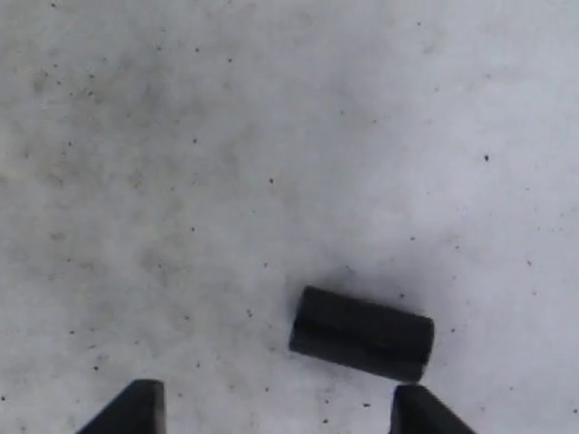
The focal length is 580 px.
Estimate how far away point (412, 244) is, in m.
0.157
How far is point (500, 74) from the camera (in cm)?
14.9
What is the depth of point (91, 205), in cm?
16.4
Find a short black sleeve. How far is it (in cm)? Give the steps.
Location: (360, 333)
Opposite edges: (296, 316), (429, 354)
Size in pixels = √((429 - 296)² + (354 - 316)²) = 138 px
Physical size ≈ 3.4 cm
Distance = focal length · physical size / size in pixels = 580 · 3.4 / 138 = 14.3 cm
